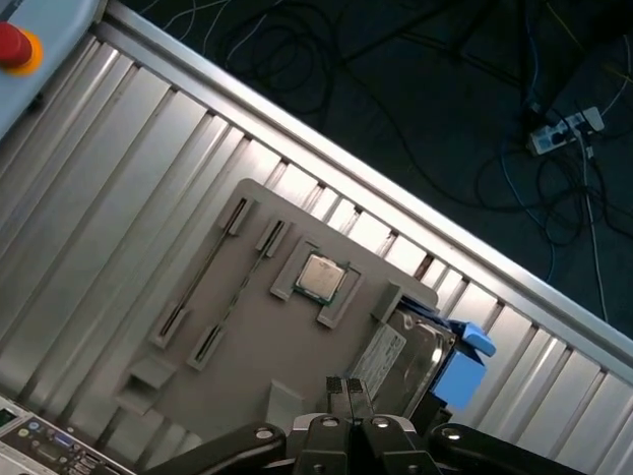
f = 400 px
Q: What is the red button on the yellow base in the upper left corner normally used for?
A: Stopping a machine in an emergency
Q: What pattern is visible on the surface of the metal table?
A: Parallel straight grooves
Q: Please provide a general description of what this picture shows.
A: The picture shows a robot gripper above a grey fixture holding computer components on a slotted metal work surface, with cables on the dark floor beyond.
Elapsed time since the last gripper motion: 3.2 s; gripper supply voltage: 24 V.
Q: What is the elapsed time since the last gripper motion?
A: The elapsed time since the last gripper motion is 3.2 s.
Q: What distance separates the grey tray seen at (247, 340) from the camera?
A: Around 35.1 cm.
Q: Let me know the depth of the point at (109, 88).
A: Around 36.1 cm.
